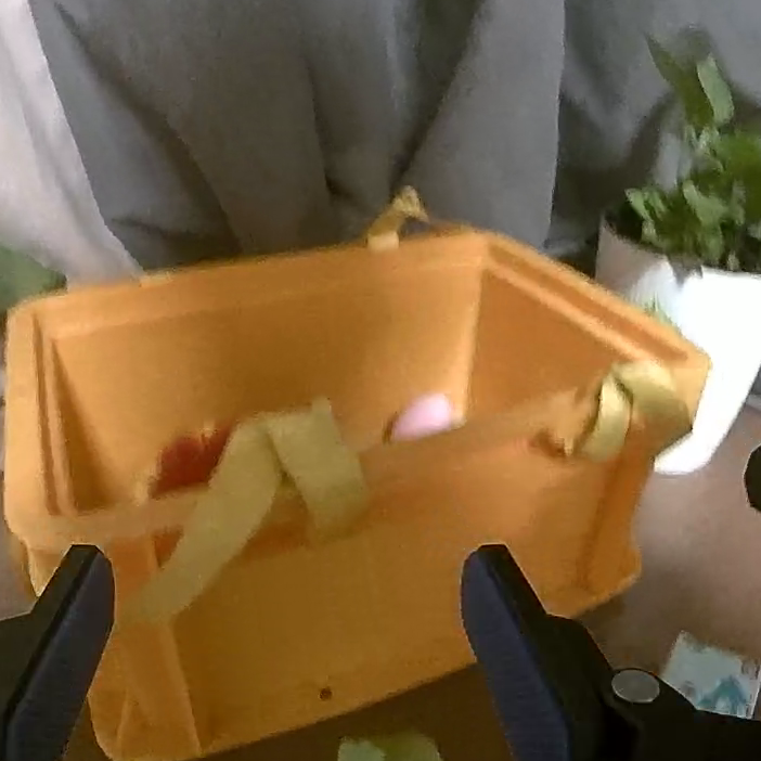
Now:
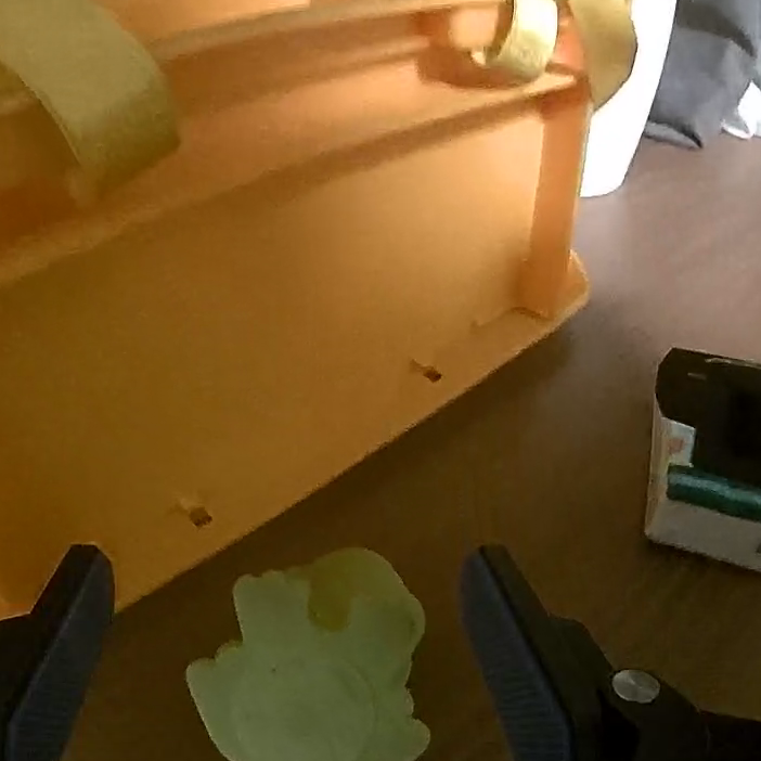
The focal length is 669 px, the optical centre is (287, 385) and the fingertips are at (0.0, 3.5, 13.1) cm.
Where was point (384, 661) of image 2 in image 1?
out of view
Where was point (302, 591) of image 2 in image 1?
[380, 756]
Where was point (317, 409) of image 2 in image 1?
[417, 635]
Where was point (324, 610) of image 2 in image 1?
out of view
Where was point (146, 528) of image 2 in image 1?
[290, 694]
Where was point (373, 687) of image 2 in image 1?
out of view
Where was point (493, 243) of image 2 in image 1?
[566, 537]
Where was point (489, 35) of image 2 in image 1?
[578, 434]
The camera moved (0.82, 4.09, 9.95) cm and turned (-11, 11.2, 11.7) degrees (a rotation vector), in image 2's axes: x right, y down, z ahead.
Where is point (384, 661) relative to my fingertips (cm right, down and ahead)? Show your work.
Same point in image 1: out of view, so can't triangulate
Depth by eye ≈ 13.3 cm
Right of the camera ≈ 2.1 cm
Down from the camera ≈ 5.9 cm
Offset = (right, down, depth) - fingertips = (2.1, 5.9, 13.3) - (0.0, 3.5, 13.1) = (2.1, 2.4, 0.2) cm
Between the fingers? no
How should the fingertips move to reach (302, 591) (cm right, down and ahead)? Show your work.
Same point in image 1: (380, 756)
Lens distortion: too large to triangulate
Depth by eye ≈ 14.3 cm
Right of the camera ≈ 0.3 cm
Down from the camera ≈ 4.6 cm
Offset = (right, down, depth) - fingertips = (0.3, 4.6, 14.3) - (0.0, 3.5, 13.1) = (0.3, 1.1, 1.2) cm
Between the fingers? maybe
